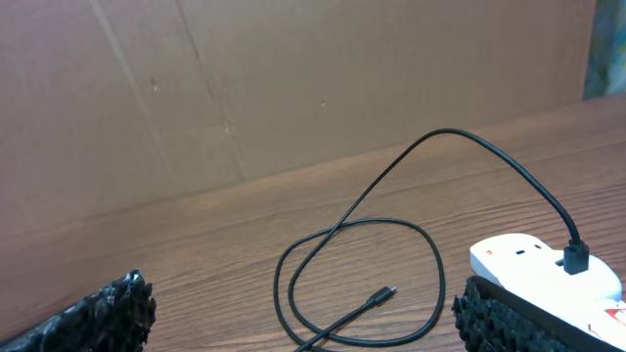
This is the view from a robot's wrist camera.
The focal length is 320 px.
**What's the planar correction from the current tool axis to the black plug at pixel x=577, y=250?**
Shift 0.175 m to the right and 0.060 m down.

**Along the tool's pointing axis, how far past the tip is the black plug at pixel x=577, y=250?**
0.097 m more.

